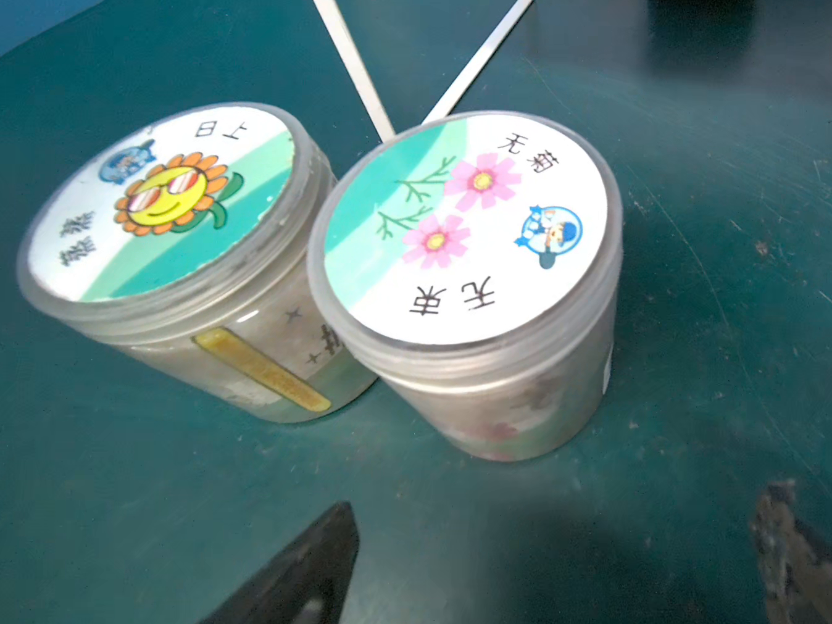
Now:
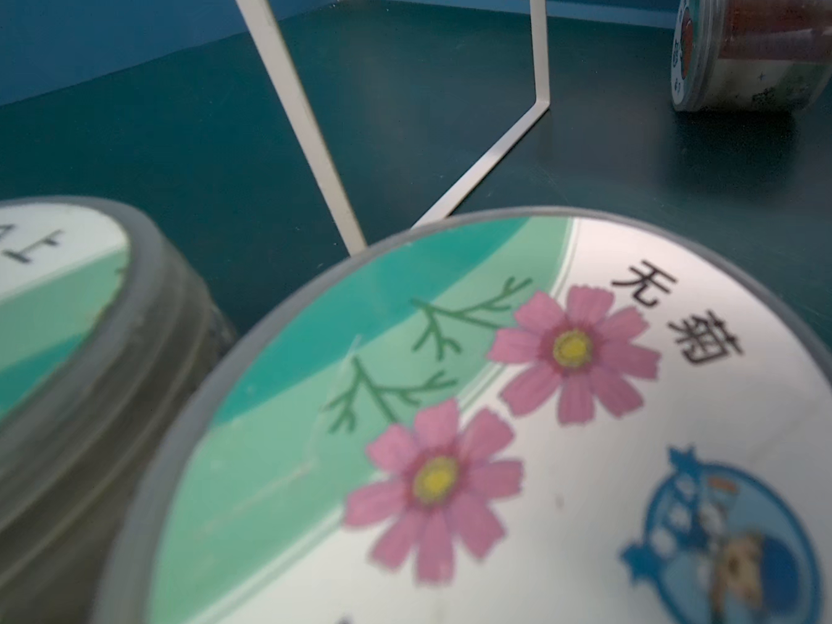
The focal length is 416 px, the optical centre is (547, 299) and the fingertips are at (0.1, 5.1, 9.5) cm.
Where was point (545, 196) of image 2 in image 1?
[532, 86]
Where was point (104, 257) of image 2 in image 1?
[278, 133]
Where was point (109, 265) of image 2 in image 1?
[283, 137]
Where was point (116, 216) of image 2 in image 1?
[270, 112]
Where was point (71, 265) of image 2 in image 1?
[263, 139]
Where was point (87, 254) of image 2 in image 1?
[268, 133]
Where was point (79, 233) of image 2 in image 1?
[256, 122]
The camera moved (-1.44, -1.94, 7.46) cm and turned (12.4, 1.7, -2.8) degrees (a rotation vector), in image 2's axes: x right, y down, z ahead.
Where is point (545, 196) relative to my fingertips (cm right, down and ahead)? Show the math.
Same point in image 1: (532, 86)
Lens distortion: small, but non-square pixels can throw off triangulation
Depth: about 24.8 cm
Right of the camera: about -0.1 cm
Down from the camera: about -5.7 cm
Offset = (right, down, depth) - fingertips = (-0.1, -5.7, 24.8) - (0.1, 5.1, 9.5) = (-0.2, -10.8, 15.3) cm
Would closing now pinch that exact spot? no
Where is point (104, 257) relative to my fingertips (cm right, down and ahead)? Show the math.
Same point in image 1: (278, 133)
Lens distortion: small
Corrected for the turn = (278, 133) rotated by (-12.4, -1.7, 2.8) degrees = (284, 216)
Parallax in x = 284 - 104 = 180 px
Pixels from centre = 284 - 547 = -263 px
Depth = (focal length * move right - pixels from centre * move ahead) / parallax = (416 * (-1.44) - (-263) * 7.46) / 180 = (-599.04 - (-1961.98)) / 180 = 1362.94 / 180 = 7.6 cm
Right of the camera = (x - centre x) * depth / focal length = (104 - 547) * 7.6 / 416 = -8.1 cm
Down from the camera = (y - centre y) * depth / focal length = (257 - 299) * 7.6 / 416 = -0.8 cm
Offset = (right, down, depth) - fingertips = (-8.1, -0.8, 7.6) - (0.1, 5.1, 9.5) = (-8.2, -5.9, -1.9) cm
Would closing now pinch that exact spot? no
